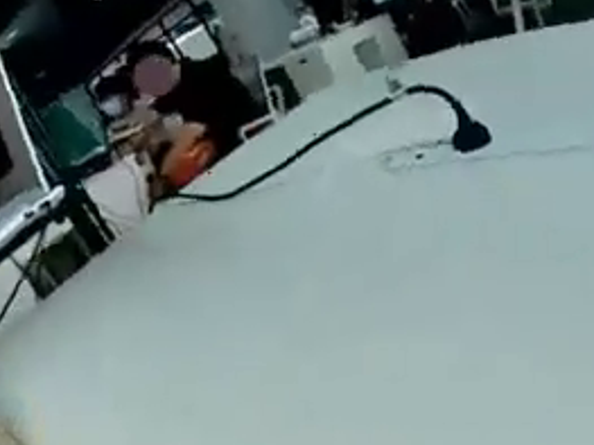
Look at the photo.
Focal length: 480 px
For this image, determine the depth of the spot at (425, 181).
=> 39.0 cm
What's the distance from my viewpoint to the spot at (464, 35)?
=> 394.9 cm
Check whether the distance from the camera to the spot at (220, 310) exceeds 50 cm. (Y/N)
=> N
